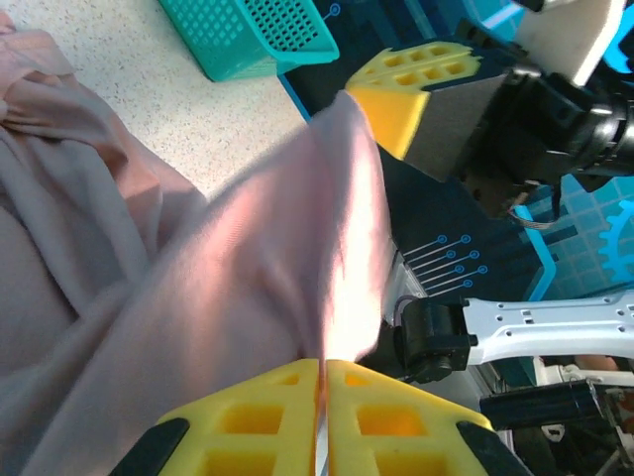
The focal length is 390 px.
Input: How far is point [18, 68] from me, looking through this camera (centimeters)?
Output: around 23.8 cm
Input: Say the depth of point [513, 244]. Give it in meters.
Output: around 0.694 m
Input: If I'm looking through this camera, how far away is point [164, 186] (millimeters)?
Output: around 320 mm
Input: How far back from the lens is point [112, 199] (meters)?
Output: around 0.246 m
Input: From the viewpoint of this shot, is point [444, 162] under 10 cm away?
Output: no
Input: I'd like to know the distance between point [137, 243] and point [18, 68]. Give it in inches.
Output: around 5.1 in
